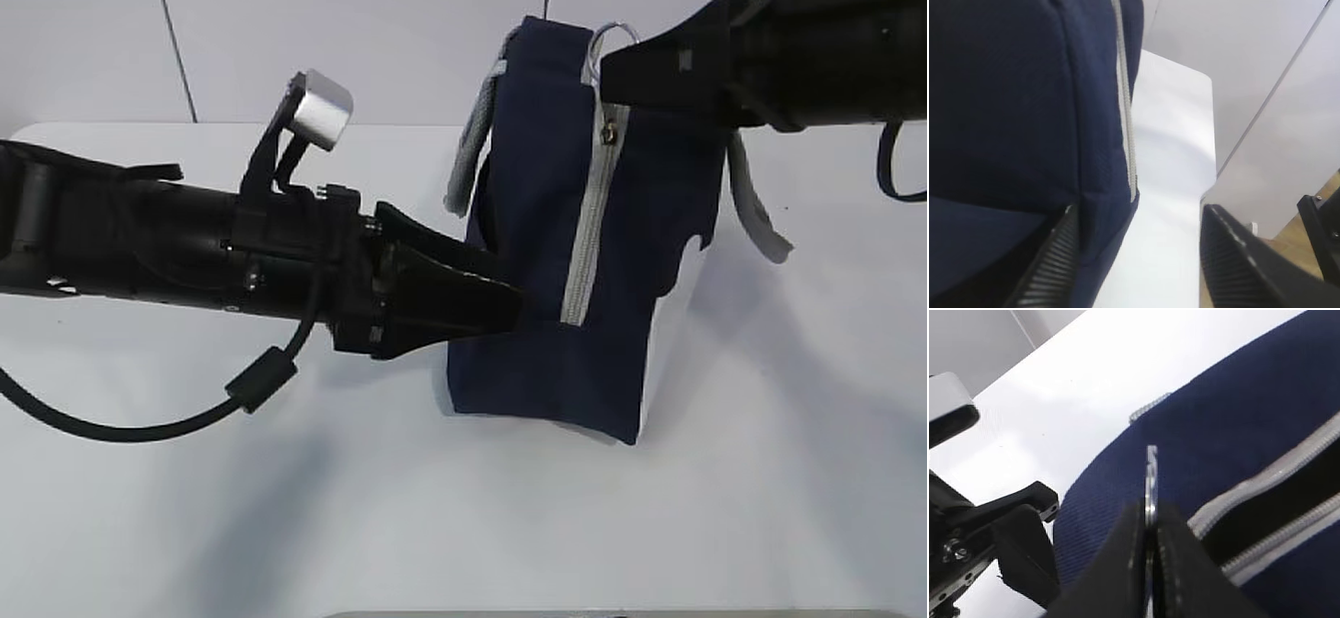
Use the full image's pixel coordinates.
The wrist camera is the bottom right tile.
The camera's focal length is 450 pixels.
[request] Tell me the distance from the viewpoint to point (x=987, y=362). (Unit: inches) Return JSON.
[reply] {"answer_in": 57.9}
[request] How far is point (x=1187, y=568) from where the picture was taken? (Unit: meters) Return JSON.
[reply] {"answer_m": 0.085}
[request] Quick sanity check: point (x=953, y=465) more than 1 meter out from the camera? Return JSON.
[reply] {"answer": false}
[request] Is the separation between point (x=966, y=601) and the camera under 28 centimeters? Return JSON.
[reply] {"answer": false}
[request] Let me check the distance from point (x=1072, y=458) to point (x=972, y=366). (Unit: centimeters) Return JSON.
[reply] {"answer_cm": 100.0}
